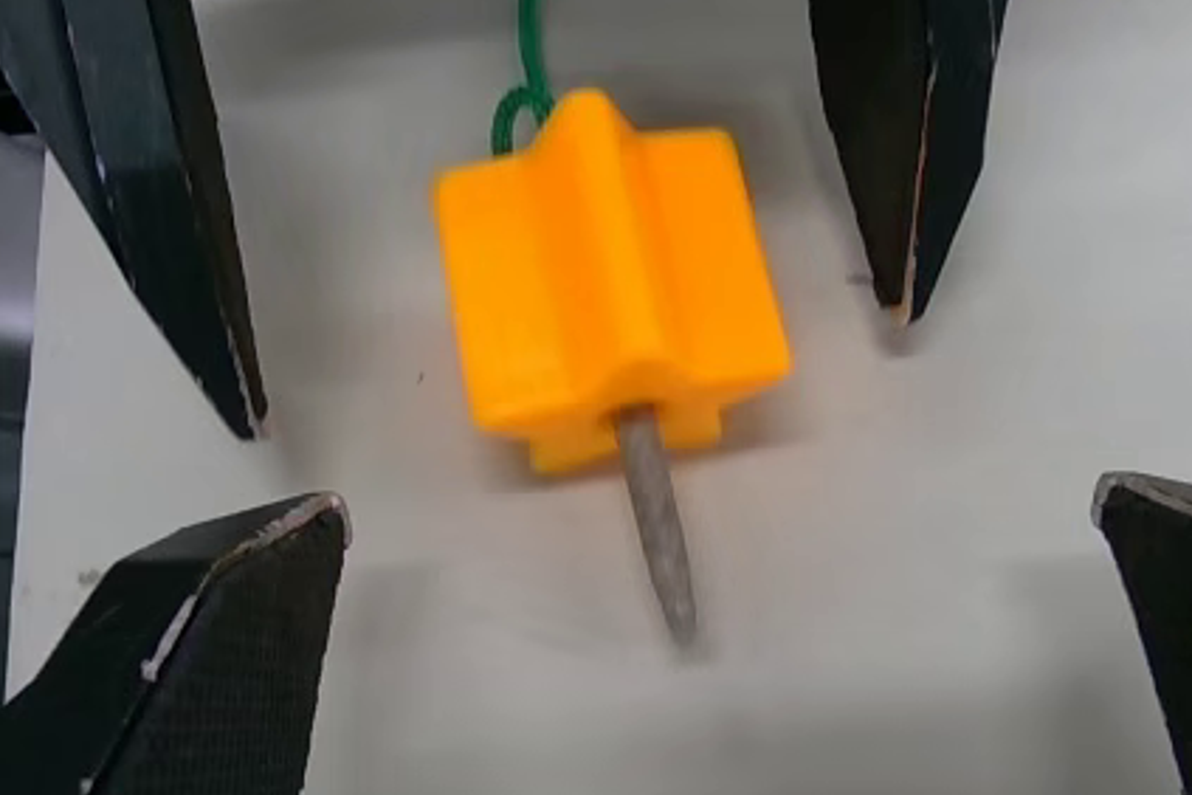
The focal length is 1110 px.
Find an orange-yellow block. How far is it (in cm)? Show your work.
Location: (604, 257)
Edges: (572, 95), (634, 405)
Size in the image = √((634 − 572)² + (405 − 95)²) = 316 px
Physical size ≈ 3.2 cm
Distance from the camera = focal length × physical size ÷ size in the image = 1110 × 3.2 ÷ 316 = 11.2 cm
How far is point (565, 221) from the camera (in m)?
0.113
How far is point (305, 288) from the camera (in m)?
0.134
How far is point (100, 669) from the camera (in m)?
0.066
